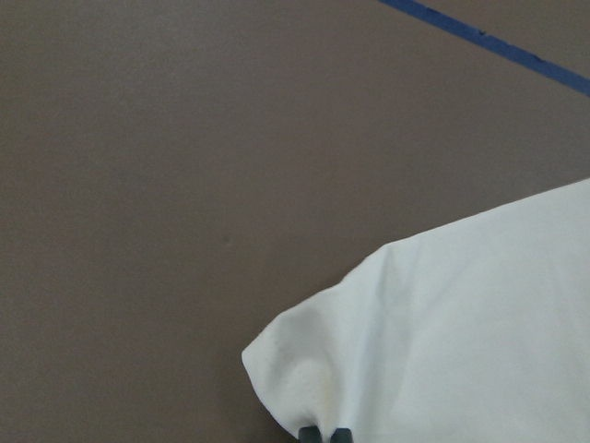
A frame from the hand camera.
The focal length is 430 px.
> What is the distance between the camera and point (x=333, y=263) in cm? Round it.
21 cm
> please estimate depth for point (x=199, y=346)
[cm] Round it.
19 cm
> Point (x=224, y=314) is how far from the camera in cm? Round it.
20 cm
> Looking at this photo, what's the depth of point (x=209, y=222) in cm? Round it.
21 cm
